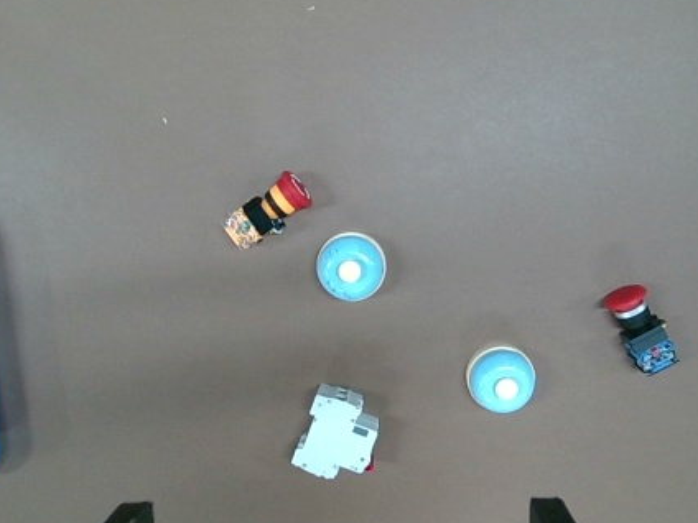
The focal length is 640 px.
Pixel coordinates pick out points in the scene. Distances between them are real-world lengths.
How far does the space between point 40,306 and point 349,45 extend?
1.266 feet

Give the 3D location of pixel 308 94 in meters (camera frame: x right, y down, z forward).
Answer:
(-0.036, -0.151, 0.583)

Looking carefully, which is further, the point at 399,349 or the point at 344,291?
the point at 399,349

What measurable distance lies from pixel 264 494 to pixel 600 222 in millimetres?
418

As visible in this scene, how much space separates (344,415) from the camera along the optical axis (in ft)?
1.909

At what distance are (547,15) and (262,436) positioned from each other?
0.473 meters

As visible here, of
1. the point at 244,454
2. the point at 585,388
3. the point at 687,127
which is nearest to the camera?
the point at 687,127

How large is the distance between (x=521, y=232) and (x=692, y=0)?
0.249 metres

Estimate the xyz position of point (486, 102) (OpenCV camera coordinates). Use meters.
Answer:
(0.124, -0.142, 0.569)

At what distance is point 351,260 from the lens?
1.835 feet

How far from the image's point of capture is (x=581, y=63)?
557 millimetres

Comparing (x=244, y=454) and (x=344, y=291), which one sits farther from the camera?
(x=244, y=454)

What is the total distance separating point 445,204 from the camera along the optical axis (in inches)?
23.00

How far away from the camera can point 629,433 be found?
595mm

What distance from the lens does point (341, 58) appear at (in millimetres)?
576

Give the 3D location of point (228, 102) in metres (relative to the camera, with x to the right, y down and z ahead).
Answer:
(-0.109, -0.144, 0.590)

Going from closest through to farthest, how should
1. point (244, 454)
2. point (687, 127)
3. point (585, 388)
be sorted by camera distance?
point (687, 127)
point (585, 388)
point (244, 454)

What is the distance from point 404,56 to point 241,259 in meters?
0.238

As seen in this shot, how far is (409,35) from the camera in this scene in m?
0.568

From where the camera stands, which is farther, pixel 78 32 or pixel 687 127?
pixel 78 32

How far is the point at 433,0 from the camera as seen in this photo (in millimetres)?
562

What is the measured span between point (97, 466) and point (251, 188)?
1.056 ft

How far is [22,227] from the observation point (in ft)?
2.040
